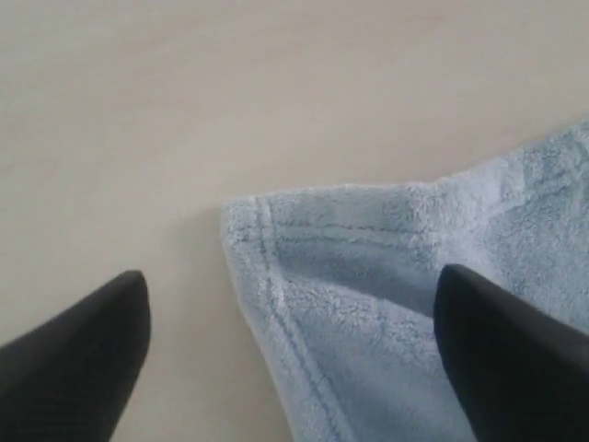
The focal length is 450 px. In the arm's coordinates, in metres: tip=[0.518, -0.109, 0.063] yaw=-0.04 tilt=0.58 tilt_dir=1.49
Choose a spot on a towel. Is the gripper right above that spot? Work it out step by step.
Towel: at (336, 266)
Going straight down, the gripper lands at: (291, 314)
Offset right in the image ≈ 0.019 m
Offset up in the image ≈ 0.020 m
Image right, in the arm's axes = (cos(yaw), sin(yaw)) = (cos(-0.04), sin(-0.04)) = (0.999, -0.040)
Image up, in the arm's axes = (-sin(yaw), cos(yaw)) = (0.040, 0.999)
Move = offset right × image right + offset up × image up = 0.019 × (0.999, -0.040) + 0.020 × (0.040, 0.999) = (0.020, 0.019) m
Goal = tip + move = (0.518, -0.109) + (0.020, 0.019) = (0.538, -0.090) m
Distance to move = √(0.020² + 0.019²) = 0.028 m
Lined up (within 0.02 m)? 0.028 ≥ 0.02, so no
